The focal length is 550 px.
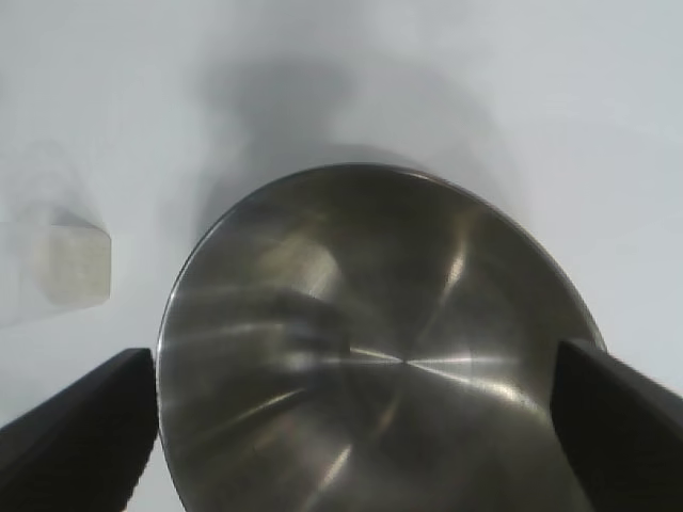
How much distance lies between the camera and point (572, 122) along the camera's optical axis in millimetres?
277

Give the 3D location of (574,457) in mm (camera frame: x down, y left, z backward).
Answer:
(44, -47, -113)

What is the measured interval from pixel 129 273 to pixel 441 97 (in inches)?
8.77

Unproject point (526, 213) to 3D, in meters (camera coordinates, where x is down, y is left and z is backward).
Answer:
(-0.016, -0.093, -0.281)

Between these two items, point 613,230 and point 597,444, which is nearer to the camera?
point 597,444

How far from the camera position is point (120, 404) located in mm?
103

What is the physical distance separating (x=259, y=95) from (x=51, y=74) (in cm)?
16.7

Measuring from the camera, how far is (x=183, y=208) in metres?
0.347

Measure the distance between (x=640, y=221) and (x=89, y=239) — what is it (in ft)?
0.969

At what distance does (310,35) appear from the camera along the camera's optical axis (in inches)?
12.95

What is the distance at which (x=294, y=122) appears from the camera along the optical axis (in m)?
0.327

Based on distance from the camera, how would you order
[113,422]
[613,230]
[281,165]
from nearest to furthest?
[113,422] → [613,230] → [281,165]

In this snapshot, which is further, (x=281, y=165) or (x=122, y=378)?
(x=281, y=165)

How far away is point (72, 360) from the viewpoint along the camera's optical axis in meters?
0.362

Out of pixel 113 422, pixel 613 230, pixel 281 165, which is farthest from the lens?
pixel 281 165

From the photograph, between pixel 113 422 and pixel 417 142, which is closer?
pixel 113 422

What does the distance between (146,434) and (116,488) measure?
14 millimetres

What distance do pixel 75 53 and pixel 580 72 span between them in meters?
0.326

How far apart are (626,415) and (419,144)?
0.737 ft

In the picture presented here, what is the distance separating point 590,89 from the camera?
0.902 feet

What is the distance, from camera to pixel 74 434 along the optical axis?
88 millimetres

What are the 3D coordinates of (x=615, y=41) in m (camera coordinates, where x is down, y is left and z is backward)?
(-0.100, -0.133, -0.273)

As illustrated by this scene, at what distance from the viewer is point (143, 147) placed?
14.20 inches
